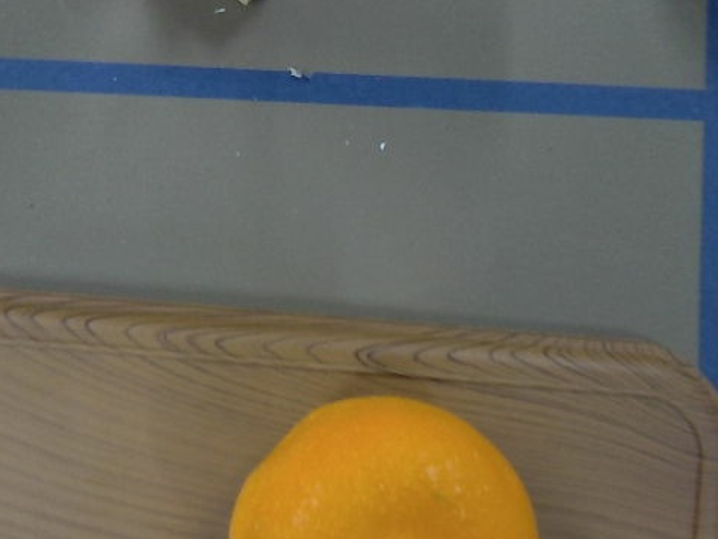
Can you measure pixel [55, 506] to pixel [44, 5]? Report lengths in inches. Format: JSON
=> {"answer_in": 6.1}
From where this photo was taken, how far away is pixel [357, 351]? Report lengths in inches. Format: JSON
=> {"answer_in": 8.3}
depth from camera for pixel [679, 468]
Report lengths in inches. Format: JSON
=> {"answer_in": 8.4}
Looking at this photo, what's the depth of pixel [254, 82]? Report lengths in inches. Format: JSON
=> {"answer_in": 8.7}
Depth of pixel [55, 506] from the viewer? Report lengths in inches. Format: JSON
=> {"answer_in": 8.2}
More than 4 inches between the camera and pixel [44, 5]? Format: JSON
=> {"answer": true}
